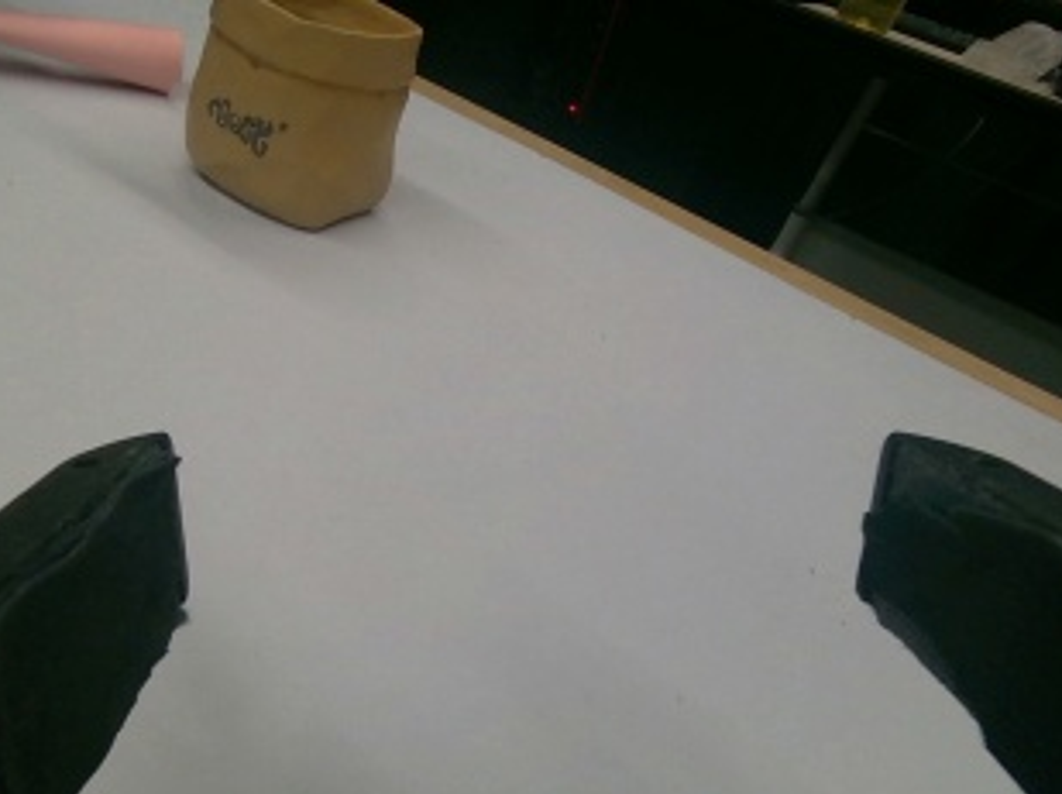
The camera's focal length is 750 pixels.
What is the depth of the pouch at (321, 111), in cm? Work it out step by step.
Physical span ≈ 7.8 cm
Endpoints: (195, 82), (396, 128)
Span in the image = √((396 − 195)² + (128 − 82)²) = 206 px
Depth = focal length × physical span ÷ span in the image = 750 × 7.8 ÷ 206 = 28.4 cm
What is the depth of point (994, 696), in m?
0.072
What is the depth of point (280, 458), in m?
0.196
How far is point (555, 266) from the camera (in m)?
0.335
